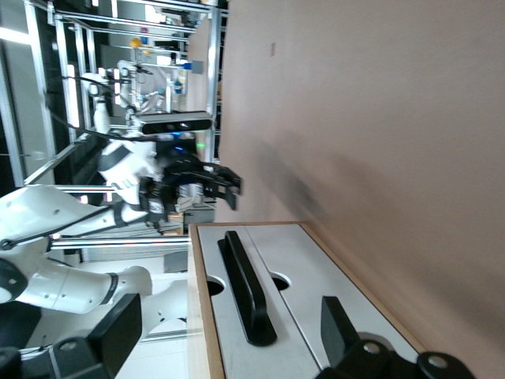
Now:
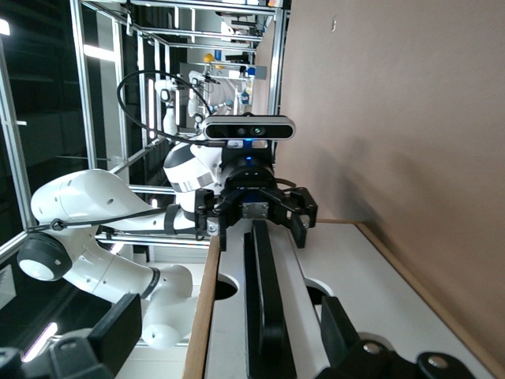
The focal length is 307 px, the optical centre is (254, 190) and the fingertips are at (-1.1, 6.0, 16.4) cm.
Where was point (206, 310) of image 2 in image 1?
[207, 304]
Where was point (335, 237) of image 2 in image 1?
[285, 236]
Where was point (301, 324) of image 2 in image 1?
[273, 303]
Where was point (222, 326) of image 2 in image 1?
[222, 313]
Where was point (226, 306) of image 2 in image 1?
[220, 299]
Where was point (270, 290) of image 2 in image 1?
[254, 285]
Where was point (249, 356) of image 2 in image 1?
[245, 329]
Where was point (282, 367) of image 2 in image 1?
[266, 332]
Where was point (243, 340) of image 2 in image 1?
[238, 320]
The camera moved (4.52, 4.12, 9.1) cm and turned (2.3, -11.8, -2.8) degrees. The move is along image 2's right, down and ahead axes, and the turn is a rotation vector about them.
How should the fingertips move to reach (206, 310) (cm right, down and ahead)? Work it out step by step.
Same point in image 1: (207, 304)
Lens distortion: small
With the camera's turn undone = (207, 304) rotated by (-2.3, 11.8, 2.8) degrees = (265, 316)
Shift in x = 265 - 206 = 59 px
Pixels from centre = 265 - 254 = 11 px
Depth = (focal length * move right - pixels from centre * move ahead) / shift = (307 * 4.52 - 11 * 9.1) / 59 = (1387.64 - 100.1) / 59 = 1287.54 / 59 = 21.8 cm
Right of the camera = (x - centre x) * depth / focal length = (206 - 254) * 21.8 / 307 = -3.4 cm
Down from the camera = (y - centre y) * depth / focal length = (310 - 190) * 21.8 / 307 = 8.5 cm
Offset = (right, down, depth) - fingertips = (-3.4, 8.5, 21.8) - (-1.1, 6.0, 16.4) = (-2.3, 2.5, 5.4) cm
Would the fingertips close on that exact spot? no
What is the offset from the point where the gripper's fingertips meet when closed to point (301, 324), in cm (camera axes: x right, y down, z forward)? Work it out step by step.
Same point in image 1: (273, 303)
Lens distortion: small
With the camera's turn undone = (273, 303) rotated by (-2.3, 11.8, 2.8) degrees = (333, 324)
Shift in x = 333 - 301 = 32 px
Pixels from centre = 333 - 254 = 79 px
Depth = (focal length * move right - pixels from centre * move ahead) / shift = (307 * 4.52 - 79 * 9.1) / 32 = (1387.64 - 718.9) / 32 = 668.74 / 32 = 20.9 cm
Right of the camera = (x - centre x) * depth / focal length = (301 - 254) * 20.9 / 307 = 3.2 cm
Down from the camera = (y - centre y) * depth / focal length = (324 - 190) * 20.9 / 307 = 9.1 cm
Offset = (right, down, depth) - fingertips = (3.2, 9.1, 20.9) - (-1.1, 6.0, 16.4) = (4.3, 3.1, 4.5) cm
Would the fingertips close on that exact spot? no
